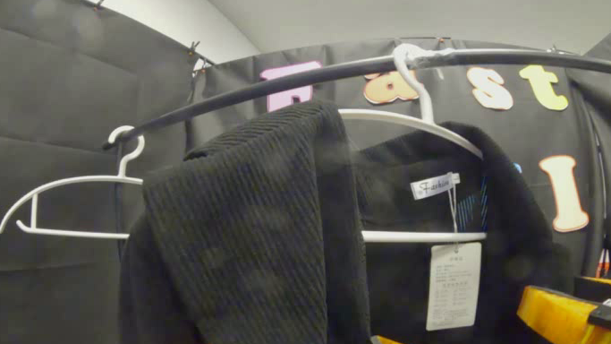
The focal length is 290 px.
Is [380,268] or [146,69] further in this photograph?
[146,69]

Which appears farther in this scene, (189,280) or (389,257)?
(389,257)

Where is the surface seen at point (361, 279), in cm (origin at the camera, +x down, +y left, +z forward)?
(6.1, -2.9, 13.2)

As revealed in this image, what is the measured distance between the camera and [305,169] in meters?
0.138

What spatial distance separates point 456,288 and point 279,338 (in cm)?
19.5

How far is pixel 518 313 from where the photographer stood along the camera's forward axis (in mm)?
169

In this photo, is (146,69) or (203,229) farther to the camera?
(146,69)

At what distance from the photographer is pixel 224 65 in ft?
4.603

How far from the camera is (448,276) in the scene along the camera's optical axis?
222mm

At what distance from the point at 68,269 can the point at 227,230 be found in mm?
889

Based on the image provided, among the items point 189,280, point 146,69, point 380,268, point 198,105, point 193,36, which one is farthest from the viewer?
point 193,36

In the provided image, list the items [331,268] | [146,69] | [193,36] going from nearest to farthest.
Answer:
[331,268]
[146,69]
[193,36]

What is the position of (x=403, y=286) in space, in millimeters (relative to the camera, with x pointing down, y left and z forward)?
(112, -89, 224)

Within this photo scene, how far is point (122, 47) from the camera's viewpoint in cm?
97.1

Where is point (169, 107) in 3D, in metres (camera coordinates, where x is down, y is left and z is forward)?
(-0.356, 0.619, 1.191)

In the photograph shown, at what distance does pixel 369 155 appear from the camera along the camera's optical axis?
0.255 metres

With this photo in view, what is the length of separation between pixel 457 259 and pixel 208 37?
89.54 inches

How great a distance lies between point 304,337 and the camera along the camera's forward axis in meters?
0.103

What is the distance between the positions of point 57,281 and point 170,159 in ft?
2.409

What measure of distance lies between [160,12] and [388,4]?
181.9cm

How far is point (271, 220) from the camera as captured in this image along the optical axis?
0.405ft

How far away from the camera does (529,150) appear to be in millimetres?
784

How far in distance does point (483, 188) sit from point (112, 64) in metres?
1.294
